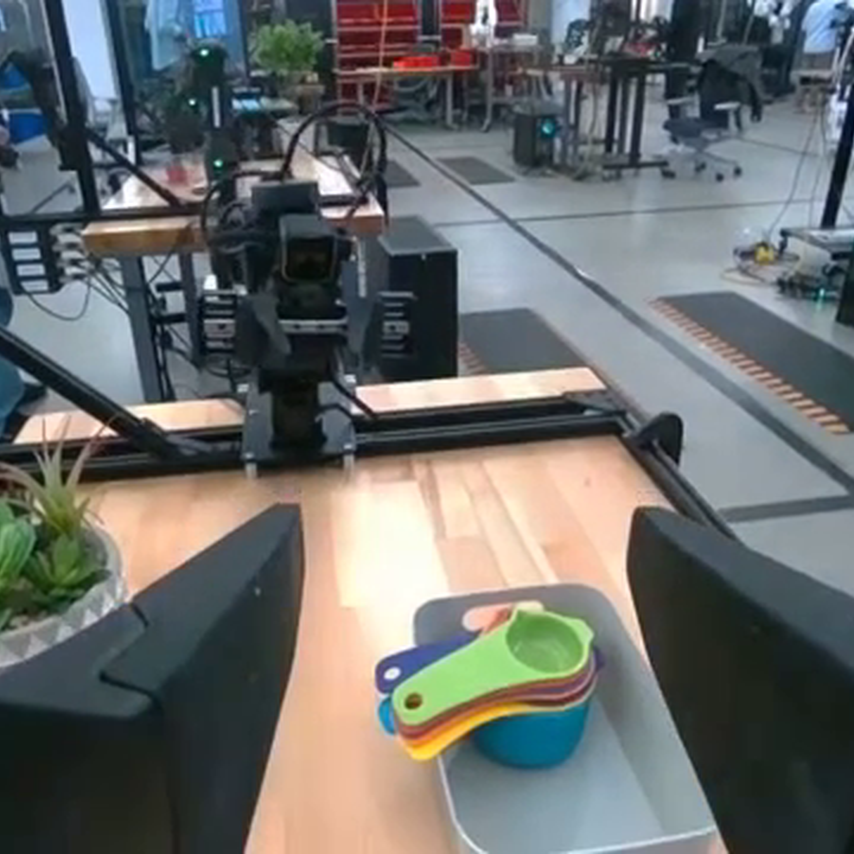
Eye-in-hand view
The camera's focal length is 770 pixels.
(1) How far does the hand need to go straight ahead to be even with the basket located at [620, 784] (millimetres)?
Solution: 277 millimetres.
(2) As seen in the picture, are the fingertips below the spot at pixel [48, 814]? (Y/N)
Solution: N.
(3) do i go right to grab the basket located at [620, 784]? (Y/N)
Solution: Y.
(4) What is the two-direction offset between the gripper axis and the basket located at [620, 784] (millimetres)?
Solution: 134 millimetres right / 325 millimetres down.
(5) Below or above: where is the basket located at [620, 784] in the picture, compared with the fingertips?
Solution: Below.
